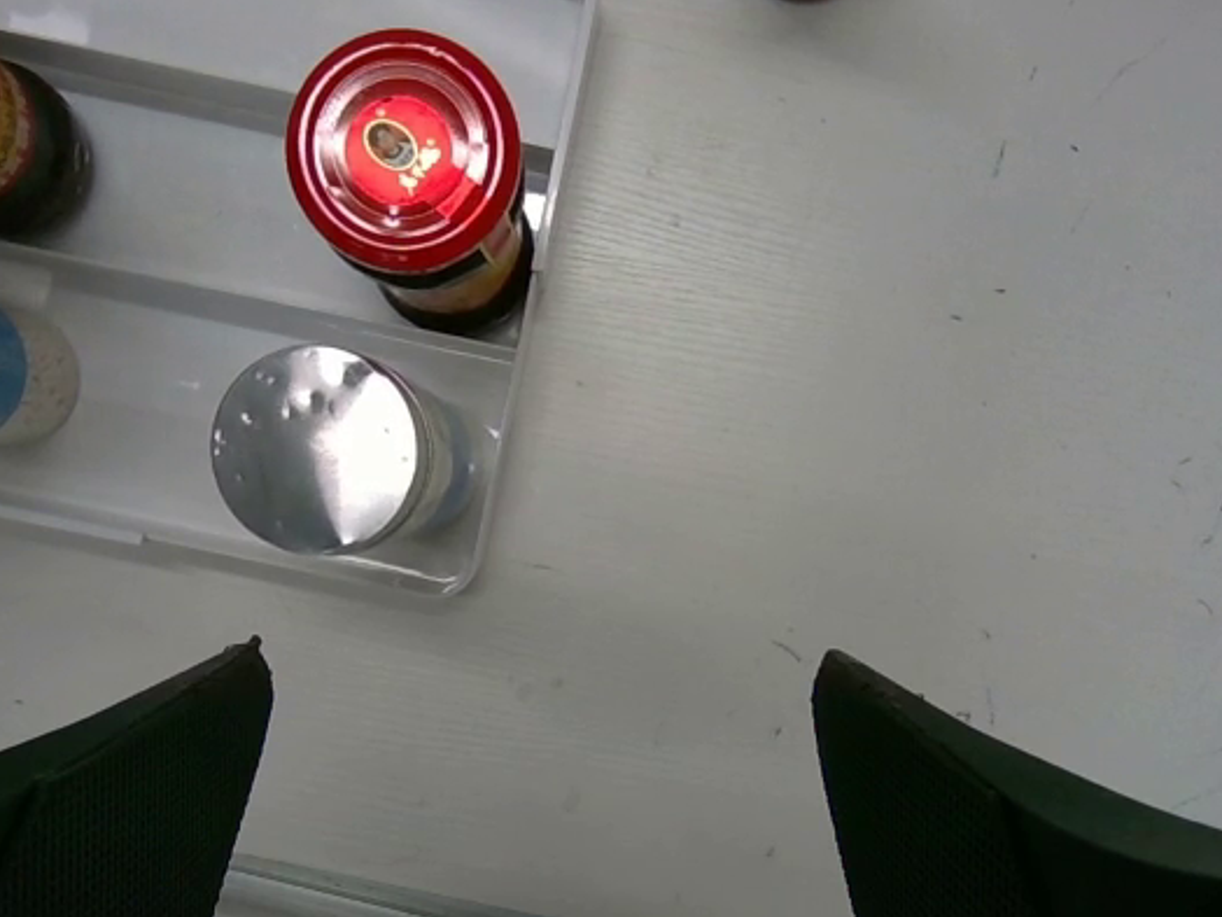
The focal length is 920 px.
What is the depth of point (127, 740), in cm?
10.4
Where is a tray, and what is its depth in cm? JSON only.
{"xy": [190, 269], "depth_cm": 38.8}
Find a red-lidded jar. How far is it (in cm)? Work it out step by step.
Position in the image: (402, 136)
Opposite edges: (296, 198), (520, 170)
Apparent size = sqrt((520 - 296)^2 + (198 - 170)^2) = 226 px
True size: about 6.3 cm
Depth = focal length * true size / apparent size = 920 * 6.3 / 226 = 25.6 cm
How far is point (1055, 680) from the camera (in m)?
0.406
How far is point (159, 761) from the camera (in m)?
0.112
